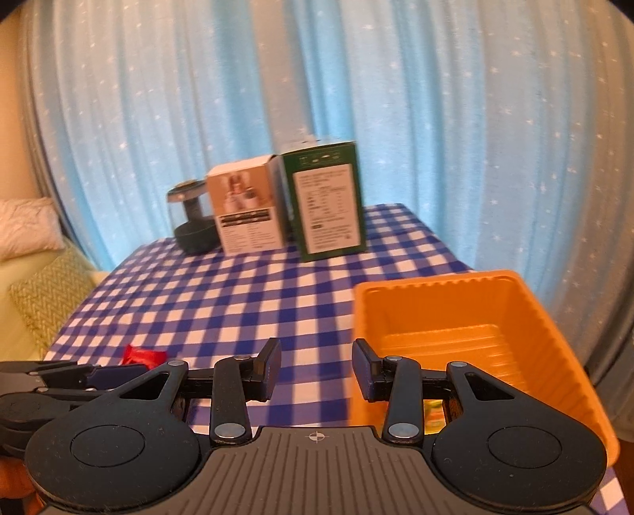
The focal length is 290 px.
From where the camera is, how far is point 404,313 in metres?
0.353

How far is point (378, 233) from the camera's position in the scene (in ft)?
2.024

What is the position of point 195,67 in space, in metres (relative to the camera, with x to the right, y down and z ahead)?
(-0.360, -0.621, 0.683)

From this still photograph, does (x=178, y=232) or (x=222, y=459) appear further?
(x=178, y=232)

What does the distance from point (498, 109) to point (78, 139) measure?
1587 mm

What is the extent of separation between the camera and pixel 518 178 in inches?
25.80

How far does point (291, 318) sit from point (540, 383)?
1.105 ft

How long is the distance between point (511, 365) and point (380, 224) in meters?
0.448

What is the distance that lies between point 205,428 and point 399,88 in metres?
0.786

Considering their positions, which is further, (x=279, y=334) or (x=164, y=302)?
(x=164, y=302)

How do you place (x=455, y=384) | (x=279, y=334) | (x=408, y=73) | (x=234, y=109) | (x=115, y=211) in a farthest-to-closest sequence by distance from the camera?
(x=115, y=211)
(x=234, y=109)
(x=408, y=73)
(x=279, y=334)
(x=455, y=384)

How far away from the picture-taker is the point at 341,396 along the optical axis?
0.985 feet

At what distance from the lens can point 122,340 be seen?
1.395ft

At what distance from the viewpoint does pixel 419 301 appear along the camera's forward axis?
0.346 m

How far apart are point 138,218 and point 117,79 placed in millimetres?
583

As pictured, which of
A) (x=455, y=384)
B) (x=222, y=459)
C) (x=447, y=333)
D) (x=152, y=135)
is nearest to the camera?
(x=222, y=459)

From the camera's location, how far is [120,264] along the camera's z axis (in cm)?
71.2

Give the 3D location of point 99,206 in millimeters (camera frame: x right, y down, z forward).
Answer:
(-1009, -315, 1094)

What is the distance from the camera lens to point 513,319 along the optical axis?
0.301 metres

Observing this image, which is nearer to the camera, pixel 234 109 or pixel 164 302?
pixel 164 302

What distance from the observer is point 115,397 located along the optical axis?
61mm

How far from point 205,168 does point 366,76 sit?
0.567 m

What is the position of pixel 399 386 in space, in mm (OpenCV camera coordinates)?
(23, 31, 77)
